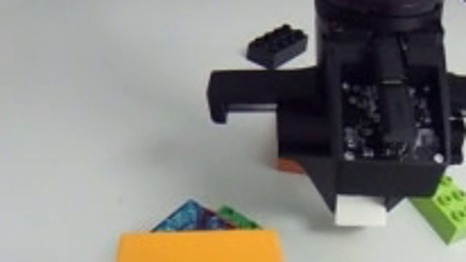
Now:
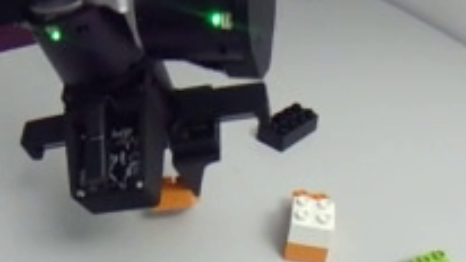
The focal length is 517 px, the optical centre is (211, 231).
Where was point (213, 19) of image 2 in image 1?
moved
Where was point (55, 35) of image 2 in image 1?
moved
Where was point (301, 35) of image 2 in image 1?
out of view
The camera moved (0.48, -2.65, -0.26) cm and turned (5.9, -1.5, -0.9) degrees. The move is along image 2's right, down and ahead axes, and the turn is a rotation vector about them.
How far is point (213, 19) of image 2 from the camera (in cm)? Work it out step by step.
Same point in image 1: it moved, so can't triangulate
Depth ≈ 20.1 cm
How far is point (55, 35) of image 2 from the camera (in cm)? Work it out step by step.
Same point in image 1: it moved, so can't triangulate
Depth ≈ 22.4 cm
